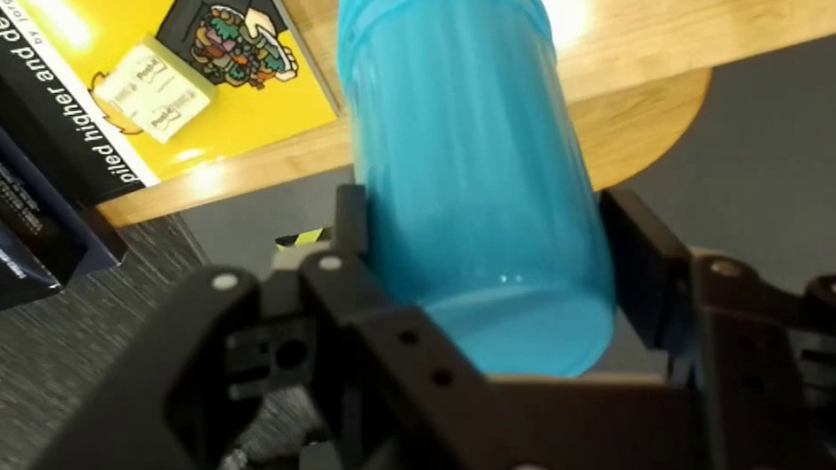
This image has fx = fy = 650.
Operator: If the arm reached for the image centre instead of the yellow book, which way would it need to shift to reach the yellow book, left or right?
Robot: left
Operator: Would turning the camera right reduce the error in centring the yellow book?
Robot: no
